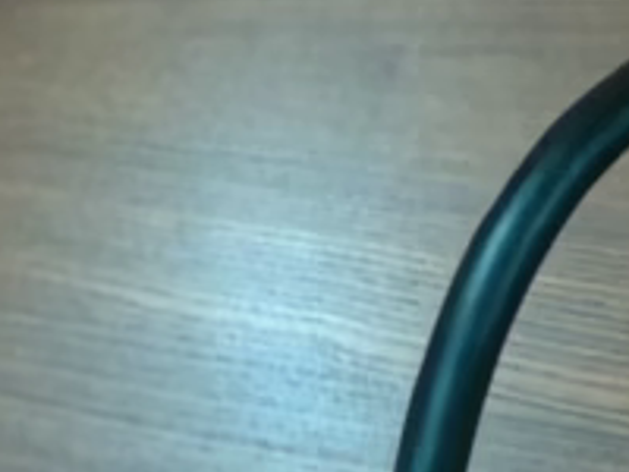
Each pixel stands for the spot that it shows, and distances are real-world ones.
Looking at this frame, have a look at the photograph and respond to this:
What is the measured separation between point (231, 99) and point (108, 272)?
6.7cm

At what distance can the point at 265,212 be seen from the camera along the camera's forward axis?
1.036 feet

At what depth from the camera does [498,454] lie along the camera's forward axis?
264mm

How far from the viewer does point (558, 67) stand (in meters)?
0.293

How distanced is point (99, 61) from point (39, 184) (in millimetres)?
47

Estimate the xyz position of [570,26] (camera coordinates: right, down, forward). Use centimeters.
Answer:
(7.6, -6.2, 29.5)

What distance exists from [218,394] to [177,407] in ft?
0.044

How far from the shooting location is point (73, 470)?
31.2 centimetres

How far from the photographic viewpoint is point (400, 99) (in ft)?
1.017

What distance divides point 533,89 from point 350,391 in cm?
10.2

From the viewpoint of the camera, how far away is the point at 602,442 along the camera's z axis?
25.5 cm

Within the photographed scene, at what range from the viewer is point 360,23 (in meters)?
0.325

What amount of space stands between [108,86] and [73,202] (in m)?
0.043

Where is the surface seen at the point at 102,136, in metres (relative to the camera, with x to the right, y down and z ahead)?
(-0.070, -0.033, 0.350)

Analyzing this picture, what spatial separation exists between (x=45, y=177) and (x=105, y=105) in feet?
0.103

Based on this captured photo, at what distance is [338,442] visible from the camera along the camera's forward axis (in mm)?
283

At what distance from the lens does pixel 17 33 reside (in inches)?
14.99

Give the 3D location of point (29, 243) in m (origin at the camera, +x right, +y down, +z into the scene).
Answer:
(-0.093, 0.002, 0.347)
